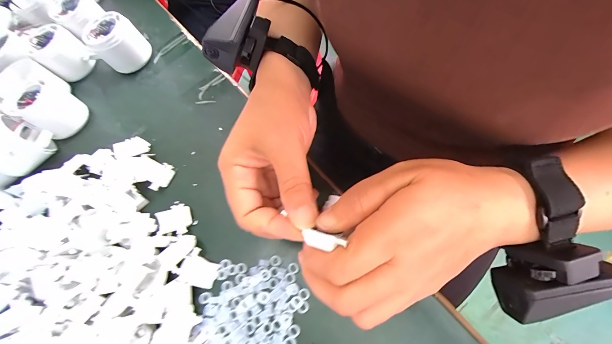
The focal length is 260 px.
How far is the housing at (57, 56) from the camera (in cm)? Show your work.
Endpoints: (30, 30), (90, 71)
True span ~ 10.0 cm
Span in pixels = sqrt((90 - 30)**2 + (71 - 30)**2) = 73 px
Depth = focal length * true span / span in pixels = 260 * 10.0 / 73 = 35.6 cm
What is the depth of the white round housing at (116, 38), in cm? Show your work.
Endpoints: (93, 19), (142, 67)
True span ~ 9.1 cm
Span in pixels = sqrt((142 - 93)**2 + (67 - 19)**2) = 69 px
Depth = focal length * true span / span in pixels = 260 * 9.1 / 69 = 34.3 cm
